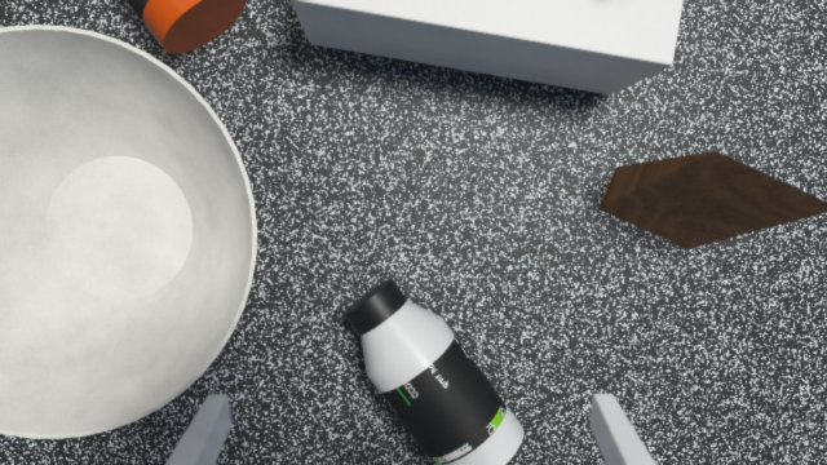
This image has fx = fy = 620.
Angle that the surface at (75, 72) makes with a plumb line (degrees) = 32°
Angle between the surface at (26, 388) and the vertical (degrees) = 31°
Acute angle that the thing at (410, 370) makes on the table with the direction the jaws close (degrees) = 54°
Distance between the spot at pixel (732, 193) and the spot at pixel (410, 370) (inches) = 6.3 in
